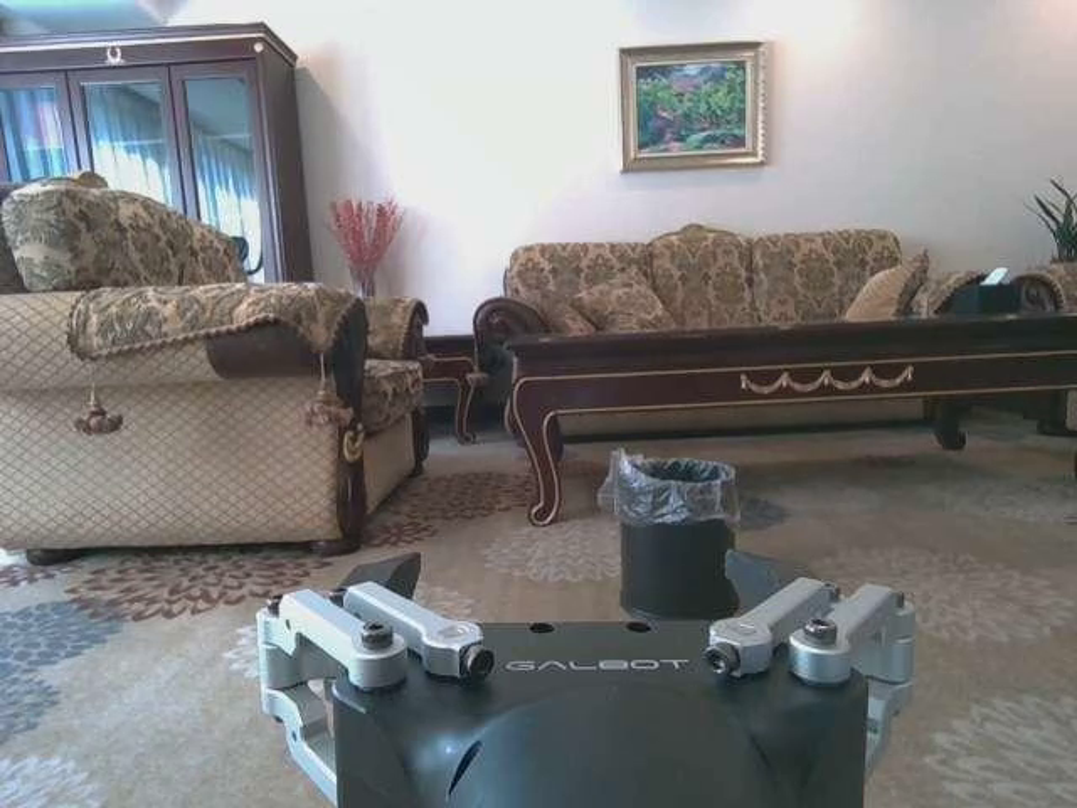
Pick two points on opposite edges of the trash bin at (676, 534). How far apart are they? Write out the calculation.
Real size ≈ 20.5 cm
Edges: (621, 534), (734, 534)
Apparent size = 734 - 621 = 113 px
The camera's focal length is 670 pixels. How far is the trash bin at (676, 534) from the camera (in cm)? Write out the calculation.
Distance from the camera = focal length * real size / apparent size = 670 * 20.5 / 113 = 121.5 cm
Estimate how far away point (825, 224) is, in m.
3.751
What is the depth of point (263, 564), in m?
1.626
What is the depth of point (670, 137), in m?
3.700
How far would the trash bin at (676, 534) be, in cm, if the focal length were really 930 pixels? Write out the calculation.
Distance from the camera = focal length * real size / apparent size = 930 * 20.5 / 113 = 168.7 cm
